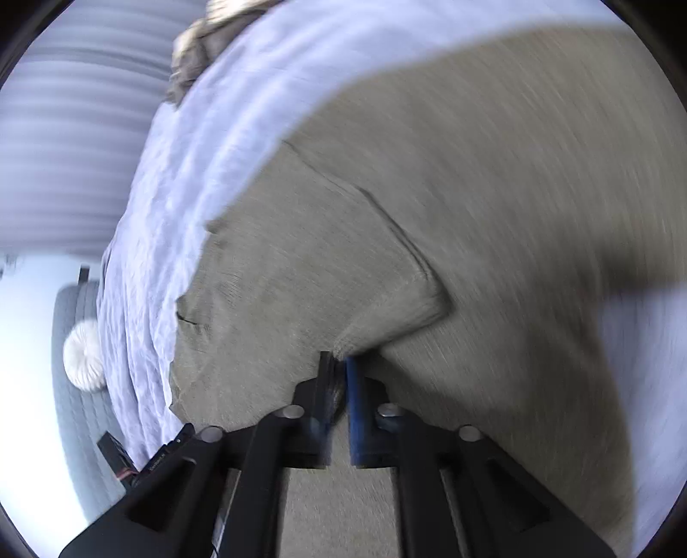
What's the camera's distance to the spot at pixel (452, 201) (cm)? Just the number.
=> 10.5
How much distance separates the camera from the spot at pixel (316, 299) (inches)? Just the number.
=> 6.0
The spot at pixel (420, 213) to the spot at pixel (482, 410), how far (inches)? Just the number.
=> 3.7
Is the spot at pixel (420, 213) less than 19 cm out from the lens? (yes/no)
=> yes
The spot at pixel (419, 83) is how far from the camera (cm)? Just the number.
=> 10.7
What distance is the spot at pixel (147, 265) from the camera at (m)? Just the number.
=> 0.541
